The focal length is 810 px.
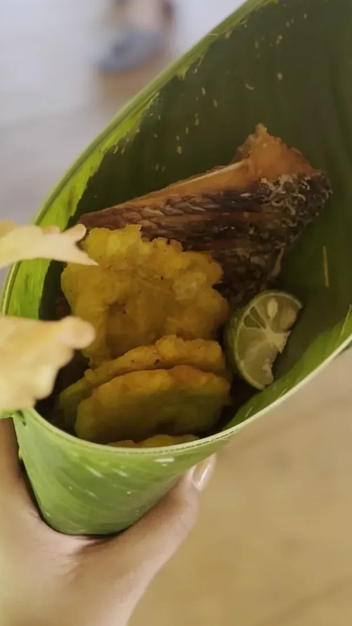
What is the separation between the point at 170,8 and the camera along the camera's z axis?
5.12 feet

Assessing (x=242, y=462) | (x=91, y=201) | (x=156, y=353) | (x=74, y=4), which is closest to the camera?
(x=156, y=353)

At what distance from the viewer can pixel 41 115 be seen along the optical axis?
1314mm

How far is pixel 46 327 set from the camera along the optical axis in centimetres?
22

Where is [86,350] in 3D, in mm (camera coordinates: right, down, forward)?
(-39, 16, 354)

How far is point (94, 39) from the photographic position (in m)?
1.50

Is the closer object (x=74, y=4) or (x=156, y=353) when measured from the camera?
(x=156, y=353)

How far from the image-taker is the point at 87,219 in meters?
0.36

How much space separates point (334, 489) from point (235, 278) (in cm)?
46

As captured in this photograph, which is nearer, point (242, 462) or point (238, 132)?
point (238, 132)

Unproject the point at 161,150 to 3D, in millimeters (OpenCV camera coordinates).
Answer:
(-7, -85, 418)

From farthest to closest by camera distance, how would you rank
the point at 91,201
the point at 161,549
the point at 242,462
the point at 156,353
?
the point at 242,462 → the point at 161,549 → the point at 91,201 → the point at 156,353

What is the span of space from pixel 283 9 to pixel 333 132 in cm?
7

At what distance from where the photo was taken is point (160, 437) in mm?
352

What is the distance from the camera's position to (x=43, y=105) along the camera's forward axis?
1.34 m

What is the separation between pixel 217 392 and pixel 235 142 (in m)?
0.15

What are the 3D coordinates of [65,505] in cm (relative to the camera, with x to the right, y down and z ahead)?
(-6, 10, 41)

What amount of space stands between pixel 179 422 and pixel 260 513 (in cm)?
45

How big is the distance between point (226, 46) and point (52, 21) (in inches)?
48.2

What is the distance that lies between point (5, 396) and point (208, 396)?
141mm

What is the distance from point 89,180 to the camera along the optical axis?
0.39 metres

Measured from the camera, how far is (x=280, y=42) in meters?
0.41

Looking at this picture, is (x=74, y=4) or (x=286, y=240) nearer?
(x=286, y=240)
